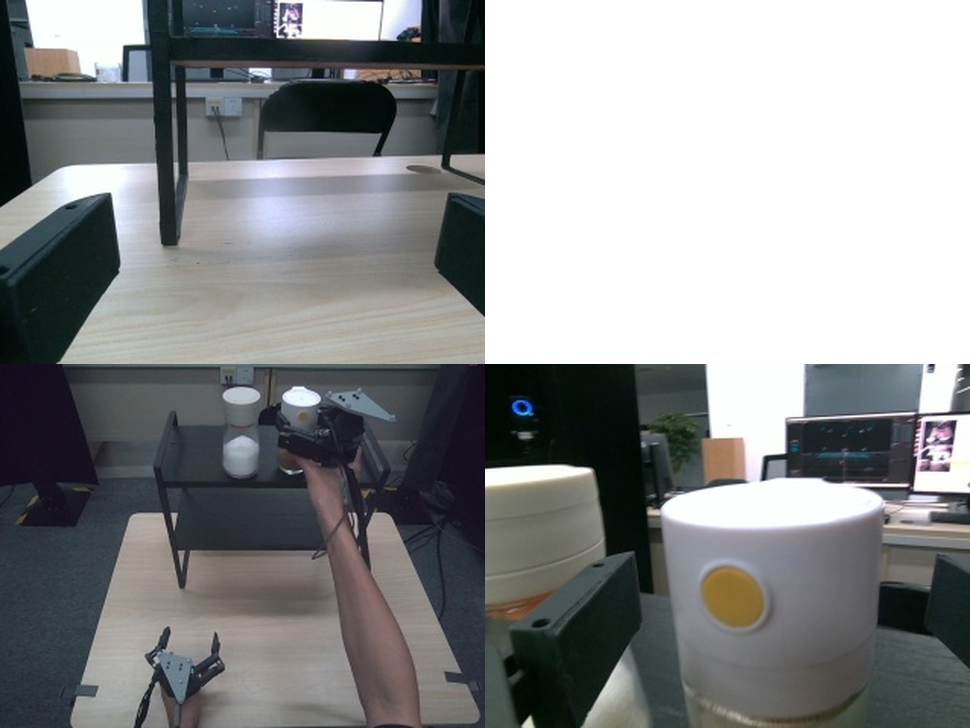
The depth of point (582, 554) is 14 cm.
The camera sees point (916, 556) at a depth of 124 cm.
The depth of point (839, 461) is 158 cm.
